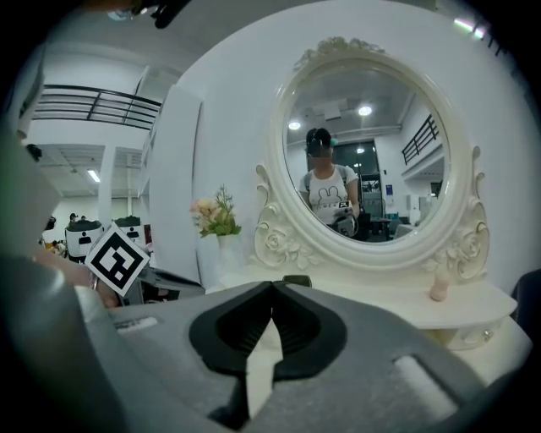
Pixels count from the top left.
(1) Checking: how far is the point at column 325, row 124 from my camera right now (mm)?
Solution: Somewhere near 301 mm.
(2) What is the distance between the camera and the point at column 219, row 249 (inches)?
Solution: The depth is 15.9 in.
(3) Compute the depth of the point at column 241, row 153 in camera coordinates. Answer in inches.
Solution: Close to 18.4 in.
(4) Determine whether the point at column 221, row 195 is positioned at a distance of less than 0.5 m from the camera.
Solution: yes
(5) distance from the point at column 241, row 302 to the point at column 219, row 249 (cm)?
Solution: approx 37.6 cm
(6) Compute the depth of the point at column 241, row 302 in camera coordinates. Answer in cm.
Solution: The camera is 6.7 cm from the point at column 241, row 302.
